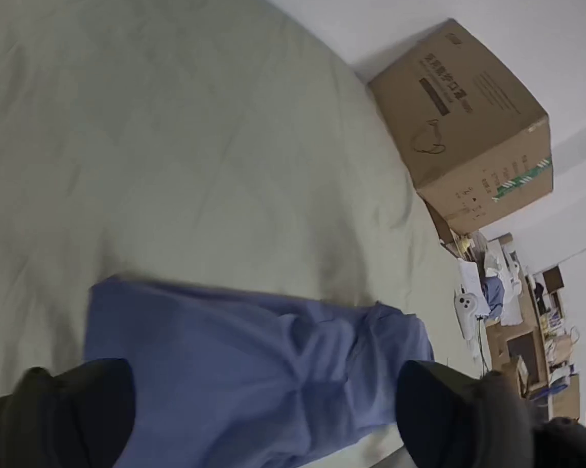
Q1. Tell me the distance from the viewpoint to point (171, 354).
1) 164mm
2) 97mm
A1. 1

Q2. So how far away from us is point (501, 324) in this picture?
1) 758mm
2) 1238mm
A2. 2

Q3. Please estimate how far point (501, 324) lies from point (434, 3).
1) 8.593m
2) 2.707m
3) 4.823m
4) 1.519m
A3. 4

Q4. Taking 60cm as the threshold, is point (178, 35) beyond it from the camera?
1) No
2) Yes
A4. 1

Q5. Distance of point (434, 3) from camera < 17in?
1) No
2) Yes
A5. 1

